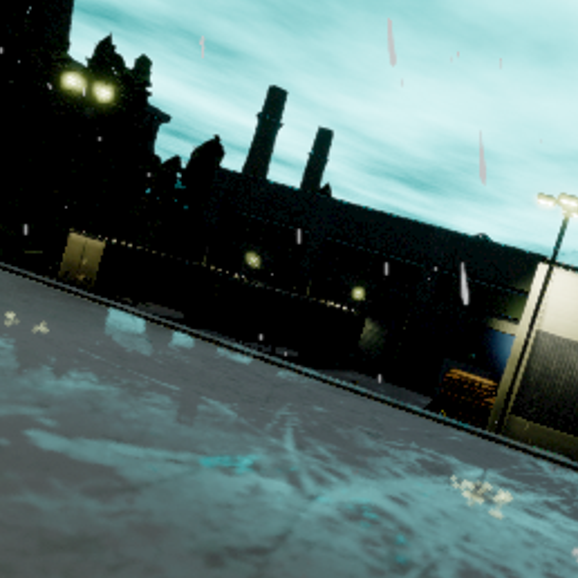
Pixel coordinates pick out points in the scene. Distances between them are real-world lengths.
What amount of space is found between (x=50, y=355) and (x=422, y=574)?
1.90ft

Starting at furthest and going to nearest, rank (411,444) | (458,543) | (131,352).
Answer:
(131,352) > (411,444) > (458,543)

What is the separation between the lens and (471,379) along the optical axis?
27.8 metres

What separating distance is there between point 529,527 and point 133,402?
43cm

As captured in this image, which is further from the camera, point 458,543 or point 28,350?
point 28,350

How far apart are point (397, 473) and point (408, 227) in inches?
1779

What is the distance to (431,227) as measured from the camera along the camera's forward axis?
44470mm

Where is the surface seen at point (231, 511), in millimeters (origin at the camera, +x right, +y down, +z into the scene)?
(-38, 160, 508)

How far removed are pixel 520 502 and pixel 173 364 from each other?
548 millimetres

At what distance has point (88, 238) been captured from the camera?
3625 centimetres

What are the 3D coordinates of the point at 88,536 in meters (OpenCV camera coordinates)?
(-0.11, 0.14, 0.41)

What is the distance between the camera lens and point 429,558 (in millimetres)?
508

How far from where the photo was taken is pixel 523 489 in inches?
33.9

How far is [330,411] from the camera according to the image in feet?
3.47

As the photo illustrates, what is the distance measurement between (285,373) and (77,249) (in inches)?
1435

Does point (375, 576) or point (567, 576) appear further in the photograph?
point (567, 576)

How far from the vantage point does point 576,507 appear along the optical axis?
84 cm

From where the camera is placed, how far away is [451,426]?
1247mm

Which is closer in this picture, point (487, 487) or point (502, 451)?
point (487, 487)

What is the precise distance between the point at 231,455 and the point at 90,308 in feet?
2.94

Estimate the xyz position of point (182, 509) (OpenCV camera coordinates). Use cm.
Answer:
(-7, 15, 49)

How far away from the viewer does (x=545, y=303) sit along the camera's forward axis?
26.8m

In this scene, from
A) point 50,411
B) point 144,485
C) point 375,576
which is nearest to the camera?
point 375,576
